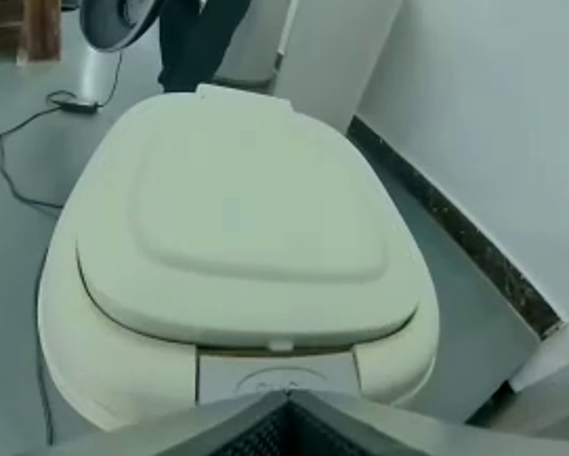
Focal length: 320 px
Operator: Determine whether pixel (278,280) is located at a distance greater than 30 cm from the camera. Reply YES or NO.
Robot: NO
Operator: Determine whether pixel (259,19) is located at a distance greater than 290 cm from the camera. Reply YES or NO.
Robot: NO
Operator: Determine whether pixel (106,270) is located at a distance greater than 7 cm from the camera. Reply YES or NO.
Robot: YES
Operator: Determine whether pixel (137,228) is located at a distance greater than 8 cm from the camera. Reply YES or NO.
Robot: YES
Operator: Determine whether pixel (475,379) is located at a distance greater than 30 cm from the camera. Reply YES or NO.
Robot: YES
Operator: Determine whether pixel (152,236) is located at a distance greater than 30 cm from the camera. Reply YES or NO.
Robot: NO
